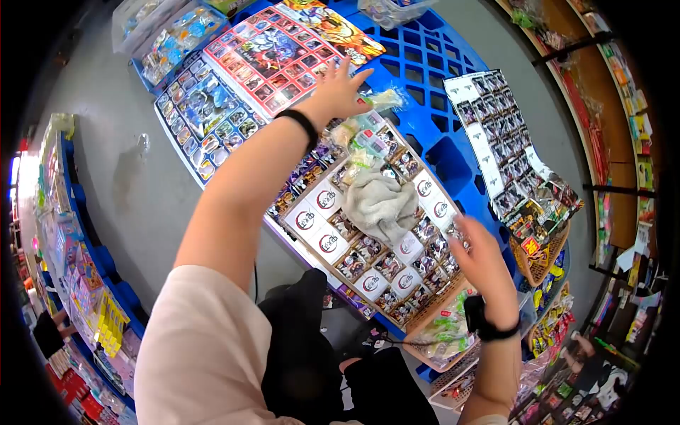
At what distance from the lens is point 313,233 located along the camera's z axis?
45.6 cm

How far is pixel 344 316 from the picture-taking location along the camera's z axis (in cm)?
66.9

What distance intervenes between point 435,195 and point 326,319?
1.671 ft

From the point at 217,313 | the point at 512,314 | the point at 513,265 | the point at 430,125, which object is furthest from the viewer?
the point at 513,265

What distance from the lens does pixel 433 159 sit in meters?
0.60

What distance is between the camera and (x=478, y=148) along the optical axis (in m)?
0.48

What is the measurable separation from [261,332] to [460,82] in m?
0.70

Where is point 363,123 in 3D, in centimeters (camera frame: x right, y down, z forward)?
(4.8, -20.3, 42.6)

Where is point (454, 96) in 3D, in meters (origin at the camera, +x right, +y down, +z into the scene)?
(0.303, -0.330, 0.456)

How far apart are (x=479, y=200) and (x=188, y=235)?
0.63 meters

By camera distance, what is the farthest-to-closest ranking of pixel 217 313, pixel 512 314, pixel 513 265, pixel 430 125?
pixel 513 265, pixel 430 125, pixel 512 314, pixel 217 313

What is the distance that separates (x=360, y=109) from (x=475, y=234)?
11.28 inches

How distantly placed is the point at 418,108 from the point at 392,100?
76mm

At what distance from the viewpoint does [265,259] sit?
1.917 ft

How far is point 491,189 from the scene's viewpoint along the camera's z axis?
1.663ft

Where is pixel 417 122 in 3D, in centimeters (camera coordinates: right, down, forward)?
(18.3, -23.4, 46.6)

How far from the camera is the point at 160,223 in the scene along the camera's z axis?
0.52m

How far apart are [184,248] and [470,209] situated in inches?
23.90

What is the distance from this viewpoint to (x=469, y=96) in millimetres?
459

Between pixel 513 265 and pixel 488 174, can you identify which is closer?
pixel 488 174

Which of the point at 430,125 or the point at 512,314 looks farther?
the point at 430,125

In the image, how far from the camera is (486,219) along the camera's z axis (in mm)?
510
